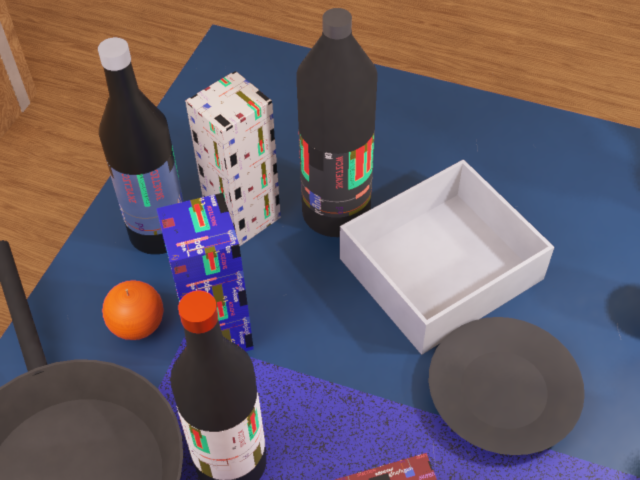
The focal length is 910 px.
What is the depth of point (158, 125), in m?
0.992
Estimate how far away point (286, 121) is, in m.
1.270
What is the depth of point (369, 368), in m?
1.034
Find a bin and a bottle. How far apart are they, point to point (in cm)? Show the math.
Bin: pixel (443, 254), depth ≈ 112.6 cm
Bottle: pixel (136, 150), depth ≈ 98.5 cm
Difference in the image plane ≈ 36.9 cm
Depth difference = 112.6 − 98.5 = 14.1 cm
Distance = √(difference in the image plane² + depth difference²) = √(36.9² + 14.1²) = 39.5 cm
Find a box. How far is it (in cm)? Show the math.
Position in the image: (237, 151)
Opposite edges: (197, 165), (275, 151)
Apparent span = √((275 − 197)² + (165 − 151)²) = 79 px
True span ≈ 9.4 cm
Distance from the camera = focal length × true span ÷ apparent span = 910 × 9.4 ÷ 79 = 108.3 cm
